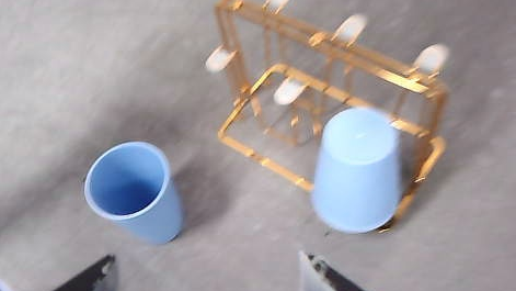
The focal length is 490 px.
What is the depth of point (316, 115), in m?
0.590
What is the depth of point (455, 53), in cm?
59.5
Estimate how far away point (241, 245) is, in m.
0.535
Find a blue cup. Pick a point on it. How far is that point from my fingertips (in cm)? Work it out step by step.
Where the fingertips would meet: at (217, 267), depth ≈ 13.4 cm
Blue cup: at (129, 190), depth ≈ 54.6 cm
Forward = object depth - fingertip depth = 54.6 - 13.4 = 41.2 cm
Right of the fingertips ≈ -9.7 cm
Down from the fingertips ≈ -0.5 cm
Straight-line distance = √(forward² + right² + down²) = √(41.2² + (-9.7)² + (-0.5)²) = 42.3 cm
